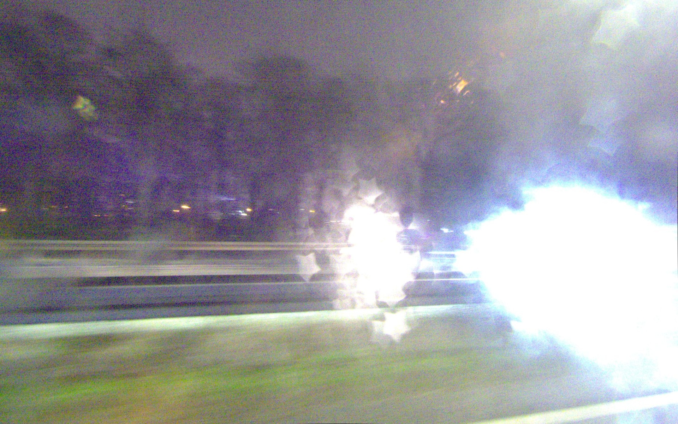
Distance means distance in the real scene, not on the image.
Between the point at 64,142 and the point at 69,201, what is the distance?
420 centimetres

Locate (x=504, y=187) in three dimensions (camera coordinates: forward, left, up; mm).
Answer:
(53542, -24996, 4083)

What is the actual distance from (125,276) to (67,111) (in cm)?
2332

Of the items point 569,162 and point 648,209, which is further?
point 569,162

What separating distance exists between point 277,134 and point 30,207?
12526 mm

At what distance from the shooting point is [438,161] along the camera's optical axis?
127 feet

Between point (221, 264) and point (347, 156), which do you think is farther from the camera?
point (347, 156)

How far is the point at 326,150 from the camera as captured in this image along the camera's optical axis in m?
17.5

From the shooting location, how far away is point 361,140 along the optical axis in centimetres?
1657

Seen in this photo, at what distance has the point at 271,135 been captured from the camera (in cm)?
1883

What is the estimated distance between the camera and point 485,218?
4791cm

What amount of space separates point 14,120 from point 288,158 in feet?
59.8

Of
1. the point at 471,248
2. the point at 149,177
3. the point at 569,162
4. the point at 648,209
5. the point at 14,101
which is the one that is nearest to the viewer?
the point at 471,248

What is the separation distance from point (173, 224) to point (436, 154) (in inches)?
1032

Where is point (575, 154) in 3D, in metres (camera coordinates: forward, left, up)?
(42.24, -28.39, 6.96)

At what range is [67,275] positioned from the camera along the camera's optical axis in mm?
8598

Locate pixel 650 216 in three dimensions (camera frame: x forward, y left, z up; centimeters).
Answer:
(2497, -2217, -11)

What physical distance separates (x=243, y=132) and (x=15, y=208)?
11.2 m

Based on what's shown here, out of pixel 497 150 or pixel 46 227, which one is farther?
pixel 497 150

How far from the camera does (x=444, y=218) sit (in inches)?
1641

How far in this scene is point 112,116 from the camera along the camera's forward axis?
54.5 feet

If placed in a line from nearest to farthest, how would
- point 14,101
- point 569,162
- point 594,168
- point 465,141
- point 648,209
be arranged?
point 14,101, point 648,209, point 465,141, point 594,168, point 569,162

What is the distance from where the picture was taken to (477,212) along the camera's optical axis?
45.0 m
